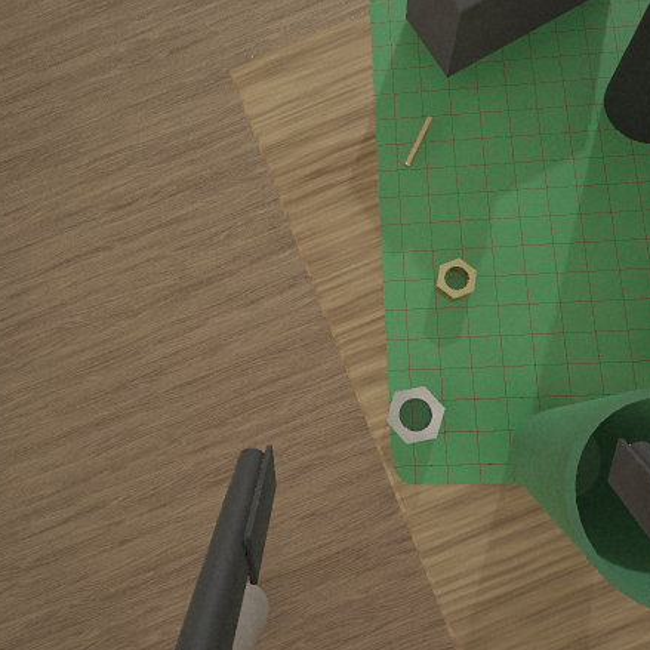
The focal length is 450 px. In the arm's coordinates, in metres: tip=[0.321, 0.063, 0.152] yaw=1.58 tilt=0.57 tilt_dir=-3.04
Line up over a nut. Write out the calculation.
Nut: pixel (433, 415)
Going straight down, the gripper lands at: (410, 428)
Gap right in the picture ≈ 0.010 m
Gap up in the picture ≈ 0.008 m
Picture right, in the arm's axes = (cos(yaw), sin(yaw)) = (cos(1.58), sin(1.58)) = (-0.009, 1.000)
Picture up, in the arm's axes = (-sin(yaw), cos(yaw)) = (-1.000, -0.009)
Move = gap right × picture right + gap up × picture up = 0.010 × (-0.009, 1.000) + 0.008 × (-1.000, -0.009) = (-0.008, 0.010) m
Goal = tip + move = (0.321, 0.063) + (-0.008, 0.010) = (0.313, 0.073) m
Distance to move = √((-0.008)² + 0.010²) = 0.013 m
Lined up before moving (within 0.02 m)? 0.013 < 0.02, so yes
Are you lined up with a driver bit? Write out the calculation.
Driver bit: pixel (418, 141)
Going straight down, the gripper lands at: (410, 428)
Gap right in the picture ≈ 0.010 m
Gap up in the picture ≈ 0.161 m
Picture right, in the arm's axes = (cos(yaw), sin(yaw)) = (cos(1.58), sin(1.58)) = (-0.009, 1.000)
Picture up, in the arm's axes = (-sin(yaw), cos(yaw)) = (-1.000, -0.009)
Move = gap right × picture right + gap up × picture up = 0.010 × (-0.009, 1.000) + 0.161 × (-1.000, -0.009) = (-0.161, 0.009) m
Goal = tip + move = (0.321, 0.063) + (-0.161, 0.009) = (0.160, 0.072) m
Distance to move = √((-0.161)² + 0.009²) = 0.161 m
Lined up (within 0.02 m)? 0.161 ≥ 0.02, so no
